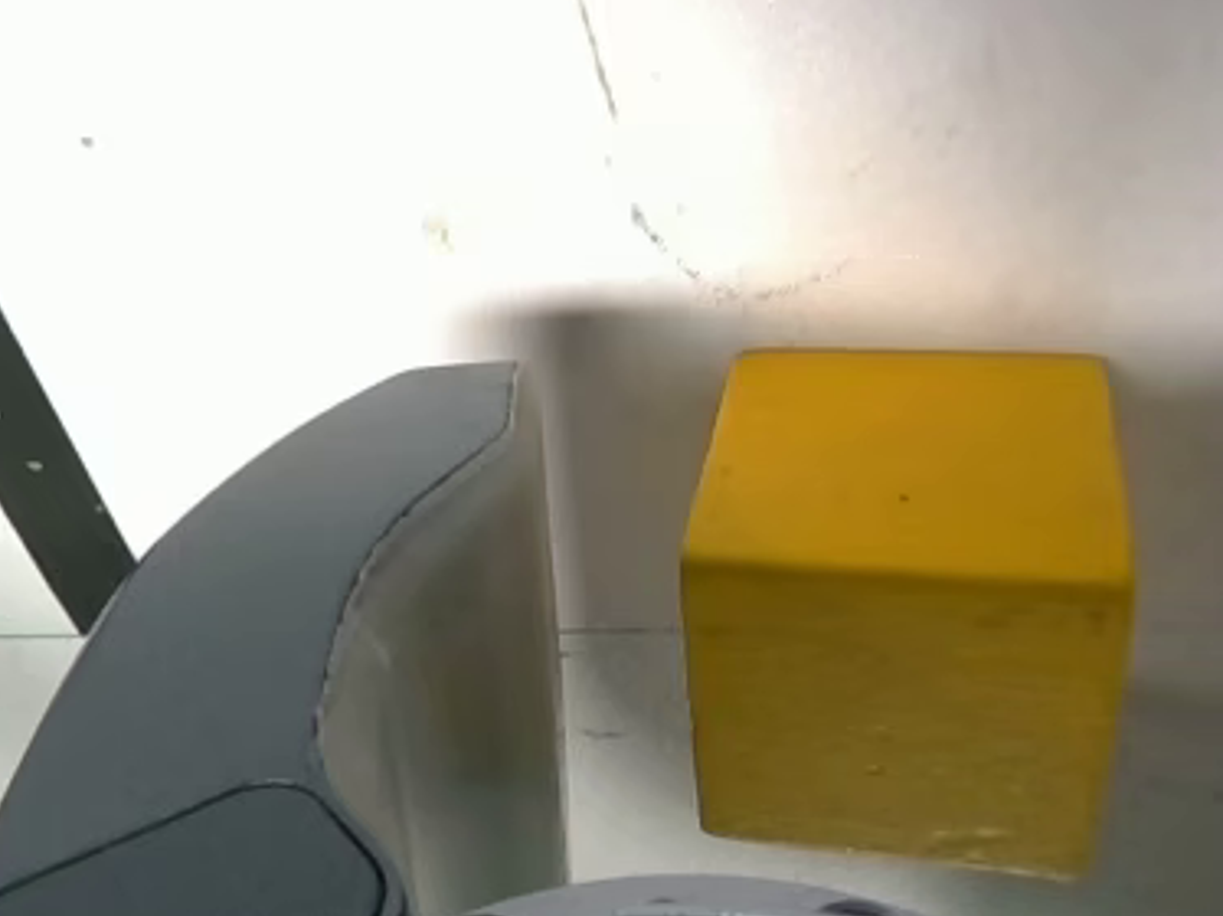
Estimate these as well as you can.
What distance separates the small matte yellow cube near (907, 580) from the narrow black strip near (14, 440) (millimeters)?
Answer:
137 mm
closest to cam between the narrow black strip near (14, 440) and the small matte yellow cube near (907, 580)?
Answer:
the small matte yellow cube
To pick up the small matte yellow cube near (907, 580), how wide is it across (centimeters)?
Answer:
4.0 cm
